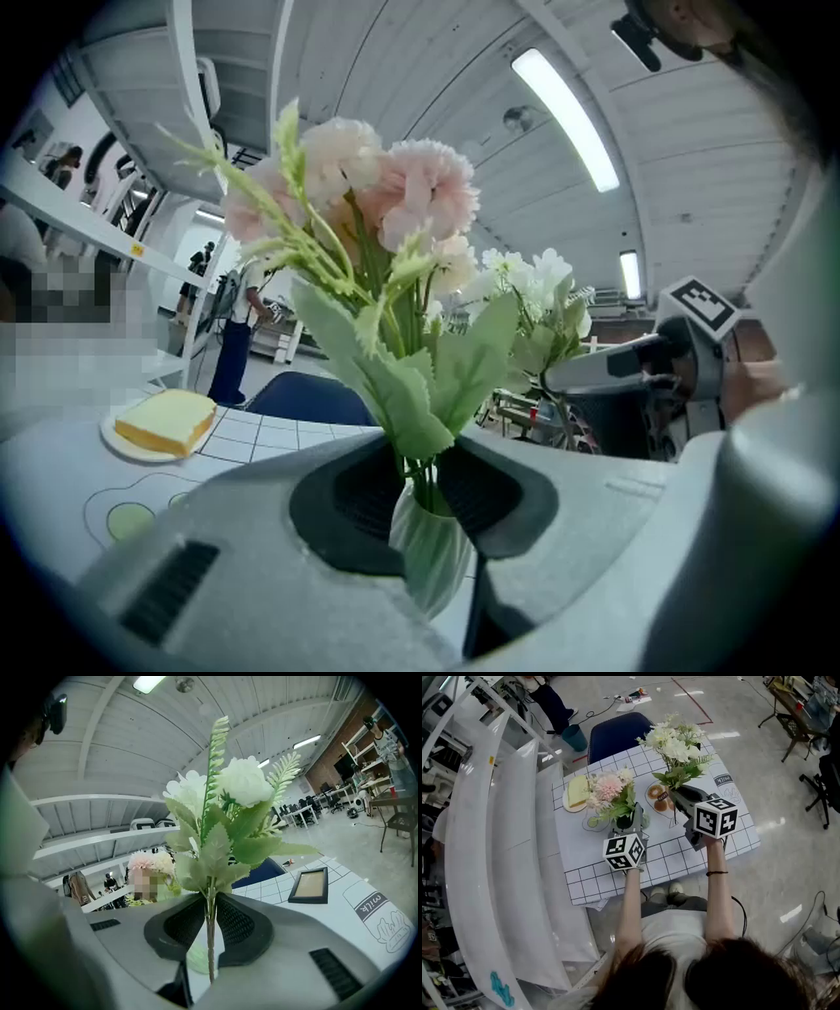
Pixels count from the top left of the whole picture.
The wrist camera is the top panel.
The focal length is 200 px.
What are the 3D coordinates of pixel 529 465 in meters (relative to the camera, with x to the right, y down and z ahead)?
(0.041, 0.051, 0.061)

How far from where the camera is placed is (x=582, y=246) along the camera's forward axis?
7.114 ft

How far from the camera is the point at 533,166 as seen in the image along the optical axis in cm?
142.2

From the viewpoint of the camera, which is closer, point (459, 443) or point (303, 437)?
point (459, 443)

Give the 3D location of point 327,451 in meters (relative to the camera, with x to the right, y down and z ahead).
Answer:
(-0.040, 0.052, 0.073)

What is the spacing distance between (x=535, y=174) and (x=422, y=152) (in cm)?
234.9

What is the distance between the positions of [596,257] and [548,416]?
2.412 metres

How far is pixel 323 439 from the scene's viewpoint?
31.4 centimetres

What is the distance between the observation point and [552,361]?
158 millimetres

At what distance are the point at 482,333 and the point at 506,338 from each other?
0.040 ft

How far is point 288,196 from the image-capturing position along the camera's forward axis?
76 millimetres

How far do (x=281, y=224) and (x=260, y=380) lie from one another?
382.6 cm

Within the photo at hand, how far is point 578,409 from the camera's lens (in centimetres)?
14.2

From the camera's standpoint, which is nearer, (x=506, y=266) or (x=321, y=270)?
(x=321, y=270)

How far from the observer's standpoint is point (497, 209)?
214.8 cm

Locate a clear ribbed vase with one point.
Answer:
[432, 552]

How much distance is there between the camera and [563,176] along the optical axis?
1.385 metres

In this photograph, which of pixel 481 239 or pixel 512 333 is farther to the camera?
pixel 481 239
